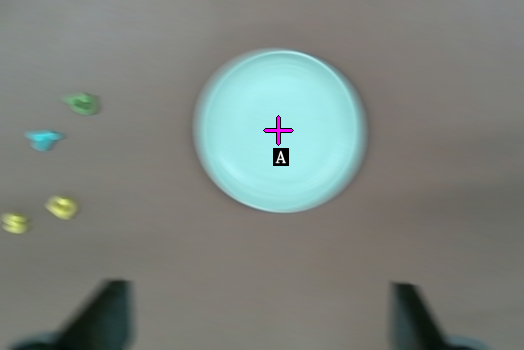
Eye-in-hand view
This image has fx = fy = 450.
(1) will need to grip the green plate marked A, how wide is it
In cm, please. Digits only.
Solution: 19.9
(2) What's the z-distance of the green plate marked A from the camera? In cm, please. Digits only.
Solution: 55.9
